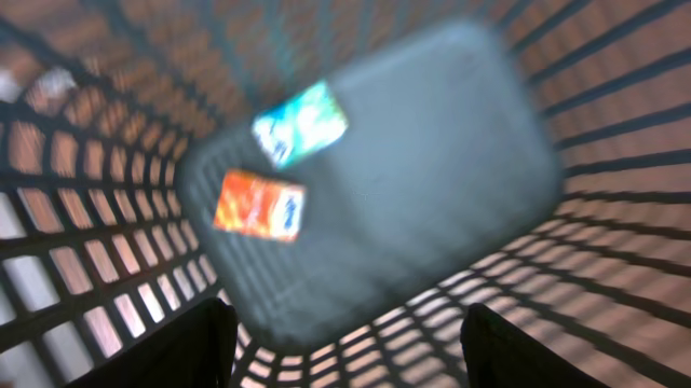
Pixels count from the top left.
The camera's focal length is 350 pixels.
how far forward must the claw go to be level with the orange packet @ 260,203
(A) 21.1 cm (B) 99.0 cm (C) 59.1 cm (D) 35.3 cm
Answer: A
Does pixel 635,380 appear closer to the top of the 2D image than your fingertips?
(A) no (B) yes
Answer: A
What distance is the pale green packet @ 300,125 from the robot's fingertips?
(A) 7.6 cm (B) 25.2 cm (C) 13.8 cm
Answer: B
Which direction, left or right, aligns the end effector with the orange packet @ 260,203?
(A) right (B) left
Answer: B
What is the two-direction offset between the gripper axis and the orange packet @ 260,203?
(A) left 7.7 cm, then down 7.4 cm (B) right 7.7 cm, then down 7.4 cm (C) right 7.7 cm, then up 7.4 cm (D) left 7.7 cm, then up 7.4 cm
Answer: A
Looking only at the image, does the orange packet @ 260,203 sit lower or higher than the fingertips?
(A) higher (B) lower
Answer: A
